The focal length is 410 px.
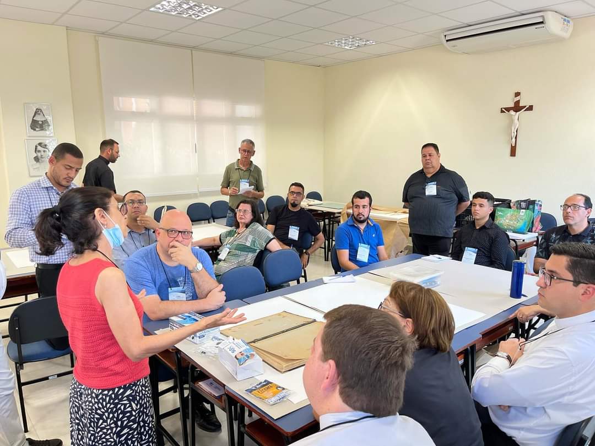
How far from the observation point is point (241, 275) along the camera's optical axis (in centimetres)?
276

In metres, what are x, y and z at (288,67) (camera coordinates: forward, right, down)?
(7.75, -0.17, -2.97)

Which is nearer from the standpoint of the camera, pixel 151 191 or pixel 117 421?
pixel 117 421

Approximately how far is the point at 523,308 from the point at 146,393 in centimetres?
198

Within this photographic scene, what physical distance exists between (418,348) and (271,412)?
1.80 ft

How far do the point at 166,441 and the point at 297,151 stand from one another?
6.42 meters

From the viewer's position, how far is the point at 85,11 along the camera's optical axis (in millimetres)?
4629

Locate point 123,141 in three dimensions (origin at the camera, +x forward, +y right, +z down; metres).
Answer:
(5.99, -2.56, -1.21)

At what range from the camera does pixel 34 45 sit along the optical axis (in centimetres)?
502

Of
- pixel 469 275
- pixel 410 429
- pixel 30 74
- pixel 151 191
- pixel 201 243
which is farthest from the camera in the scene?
pixel 151 191

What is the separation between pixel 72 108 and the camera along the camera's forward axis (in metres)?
5.43

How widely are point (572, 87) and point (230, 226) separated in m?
4.63

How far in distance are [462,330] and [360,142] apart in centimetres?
608

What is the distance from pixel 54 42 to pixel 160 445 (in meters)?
5.13

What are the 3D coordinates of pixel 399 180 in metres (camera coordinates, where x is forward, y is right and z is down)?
(7.16, 1.80, -0.74)

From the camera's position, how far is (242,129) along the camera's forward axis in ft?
23.8

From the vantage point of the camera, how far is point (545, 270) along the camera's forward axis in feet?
5.54

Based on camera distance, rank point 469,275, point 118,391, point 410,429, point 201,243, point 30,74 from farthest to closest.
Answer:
point 30,74 → point 201,243 → point 469,275 → point 118,391 → point 410,429

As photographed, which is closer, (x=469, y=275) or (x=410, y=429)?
(x=410, y=429)

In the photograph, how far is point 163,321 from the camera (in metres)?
2.11

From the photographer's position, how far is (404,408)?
4.26 feet

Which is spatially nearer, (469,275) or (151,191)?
(469,275)

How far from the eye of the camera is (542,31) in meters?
4.79
